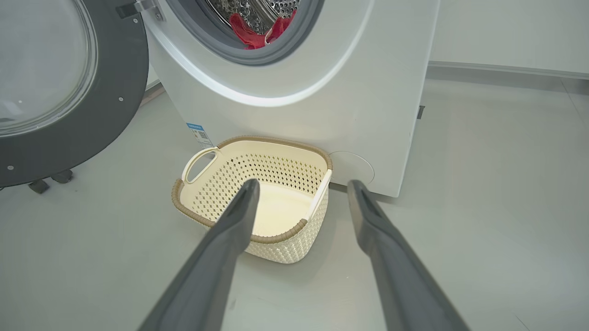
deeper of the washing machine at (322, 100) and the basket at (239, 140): basket
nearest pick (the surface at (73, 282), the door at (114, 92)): door at (114, 92)
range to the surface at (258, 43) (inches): 16.6
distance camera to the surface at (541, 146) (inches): 21.9
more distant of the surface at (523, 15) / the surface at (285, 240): surface at (523, 15)
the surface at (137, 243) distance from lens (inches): 22.0
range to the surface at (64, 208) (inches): 27.6
